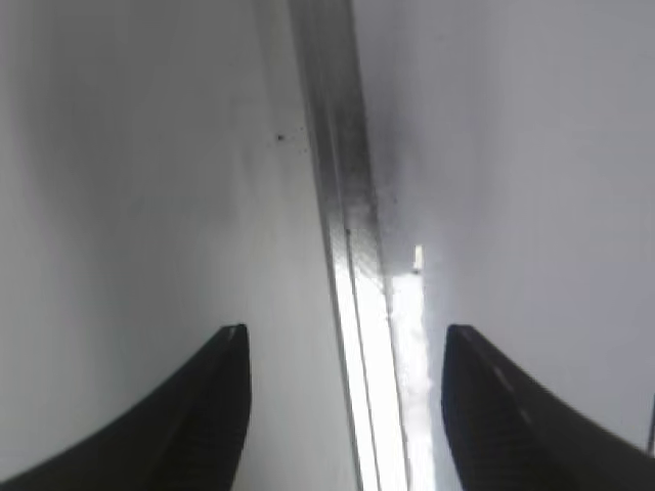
Question: The point at [612, 456]: more than 0.13 metres from the lens or not? Return a boolean.
Answer: false

Question: Identify whichever of the point at [617, 357] and the point at [176, 441] lies farther from the camera.
Answer: the point at [617, 357]

Question: I'd like the distance from the camera to the point at [507, 143].
Answer: approximately 0.162 metres

Question: I'm checking: the point at [351, 212] further than 0.1 metres from the camera? Return a boolean.
Answer: true

